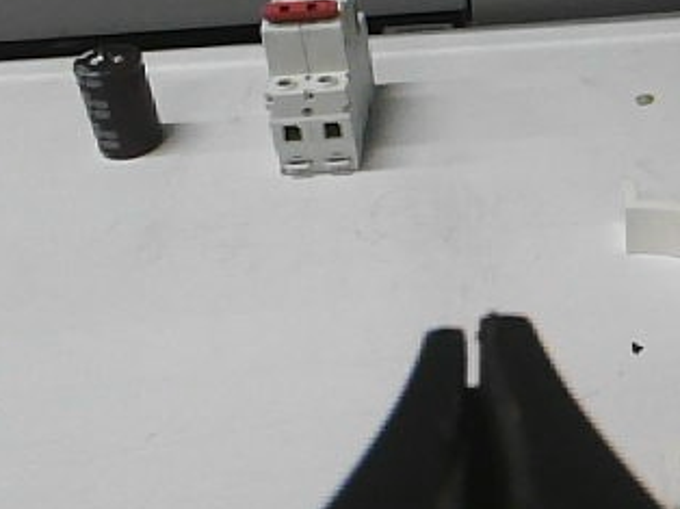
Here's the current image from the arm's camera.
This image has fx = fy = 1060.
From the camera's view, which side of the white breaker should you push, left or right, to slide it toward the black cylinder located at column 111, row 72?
right
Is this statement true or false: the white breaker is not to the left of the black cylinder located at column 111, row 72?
true
